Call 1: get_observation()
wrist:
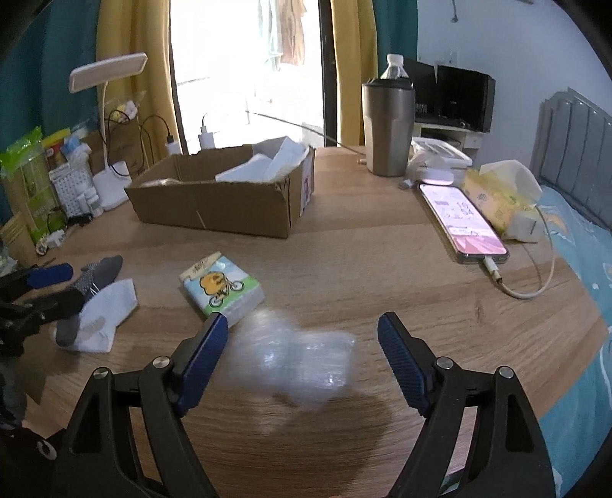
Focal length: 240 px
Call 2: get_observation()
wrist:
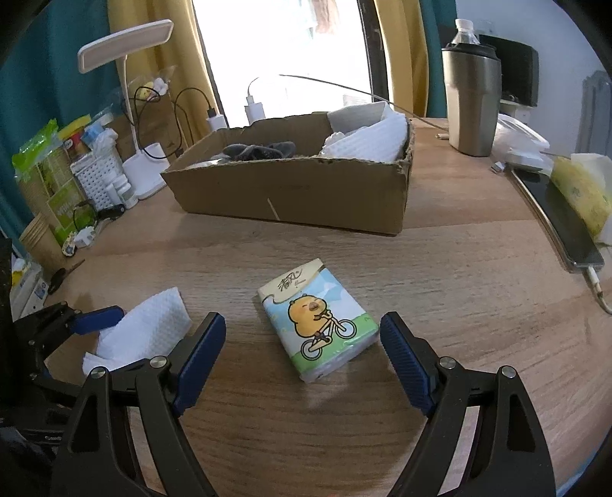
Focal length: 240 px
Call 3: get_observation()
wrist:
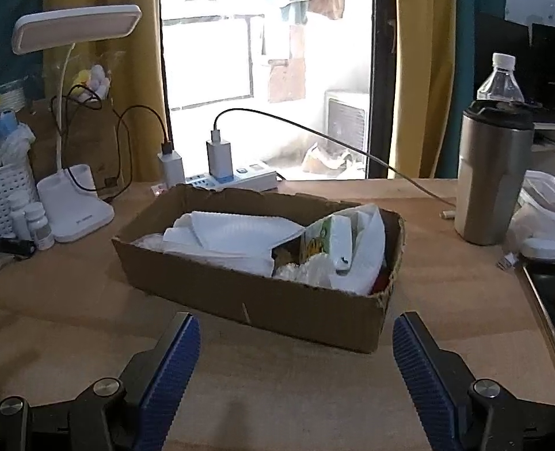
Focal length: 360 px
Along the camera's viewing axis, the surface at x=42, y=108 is 45 cm out.
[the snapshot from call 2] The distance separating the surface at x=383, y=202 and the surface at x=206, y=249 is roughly 17 cm.
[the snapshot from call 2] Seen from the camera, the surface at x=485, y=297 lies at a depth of 12 cm.
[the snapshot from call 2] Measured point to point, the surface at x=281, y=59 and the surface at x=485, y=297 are 190 cm apart.
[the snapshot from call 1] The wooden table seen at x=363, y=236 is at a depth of 24 cm.
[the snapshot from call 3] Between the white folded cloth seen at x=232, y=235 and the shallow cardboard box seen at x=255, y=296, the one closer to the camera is the shallow cardboard box.
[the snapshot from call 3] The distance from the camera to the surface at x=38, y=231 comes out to 40 cm.
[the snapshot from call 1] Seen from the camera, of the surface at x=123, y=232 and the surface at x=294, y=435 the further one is the surface at x=123, y=232.
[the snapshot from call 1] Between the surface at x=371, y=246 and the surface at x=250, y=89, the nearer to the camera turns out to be the surface at x=371, y=246.
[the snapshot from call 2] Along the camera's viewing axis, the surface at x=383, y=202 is 16 cm out.
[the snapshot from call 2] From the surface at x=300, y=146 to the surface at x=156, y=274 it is 22 cm.
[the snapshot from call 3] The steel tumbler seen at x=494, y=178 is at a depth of 33 cm.
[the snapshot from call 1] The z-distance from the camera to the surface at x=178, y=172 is 37 cm.
